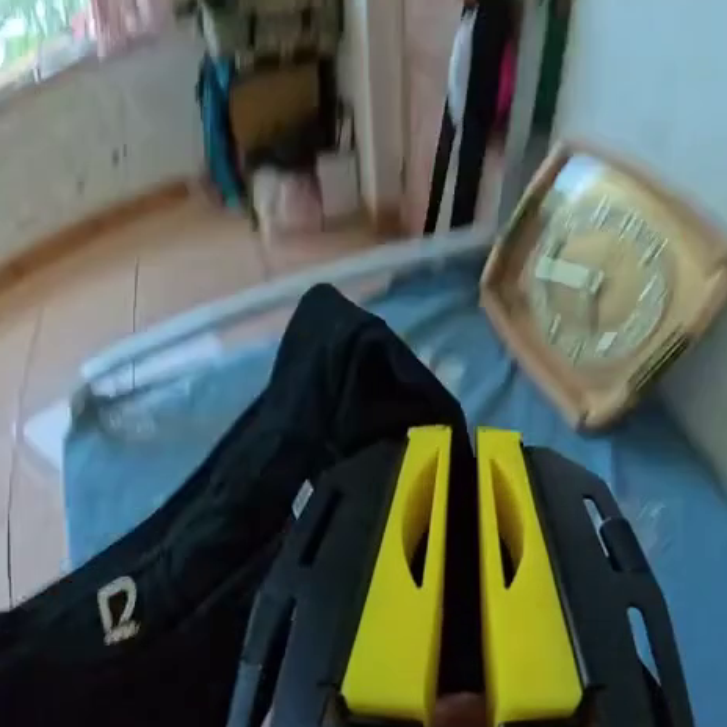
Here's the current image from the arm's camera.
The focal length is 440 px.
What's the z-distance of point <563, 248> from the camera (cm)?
61.6 centimeters
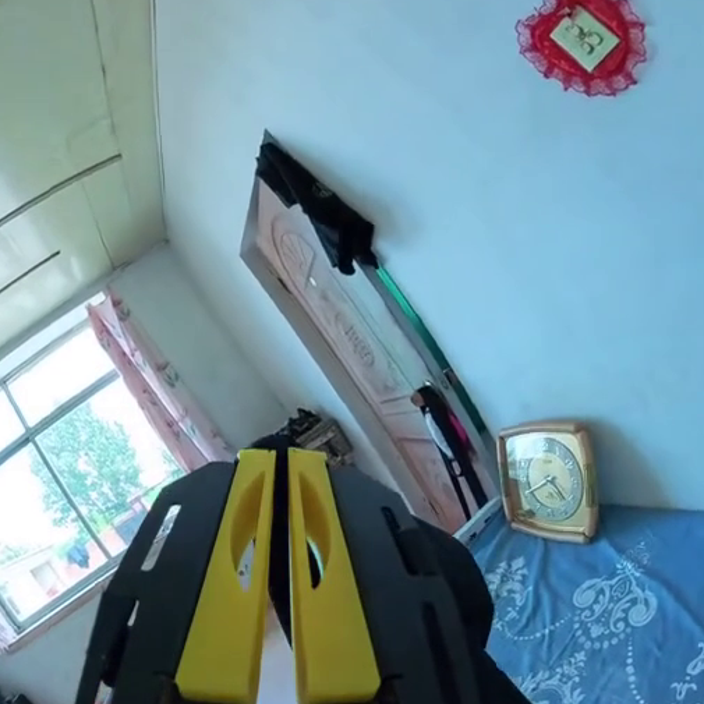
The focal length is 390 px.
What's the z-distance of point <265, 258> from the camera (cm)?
214.3 centimeters
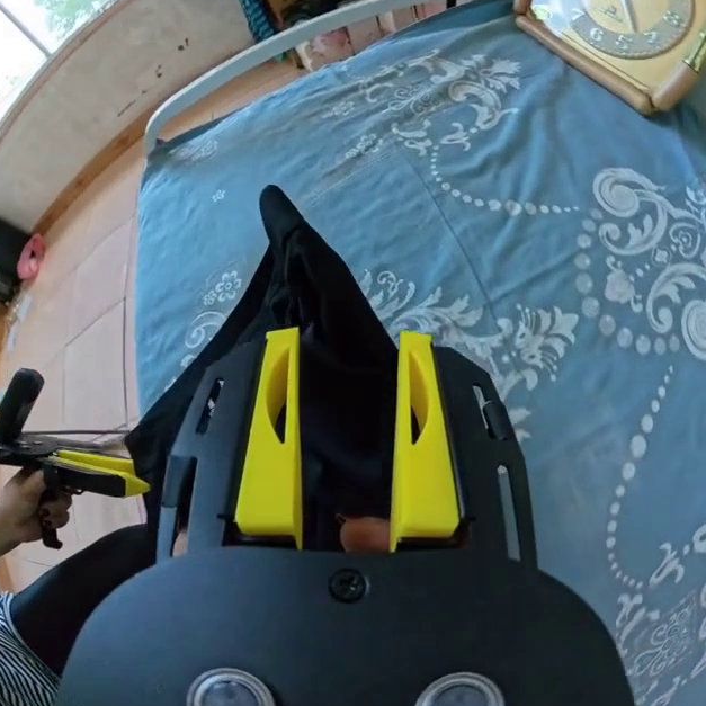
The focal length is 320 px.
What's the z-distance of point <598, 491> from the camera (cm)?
19.1 centimeters
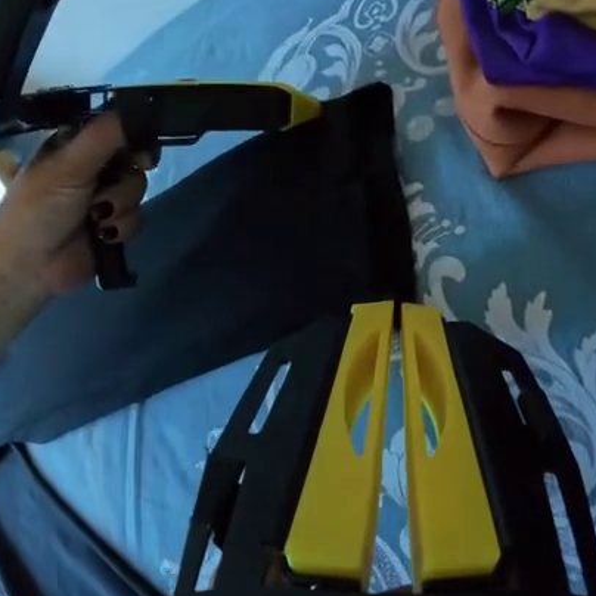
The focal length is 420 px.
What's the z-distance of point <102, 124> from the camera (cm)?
19.0 centimeters
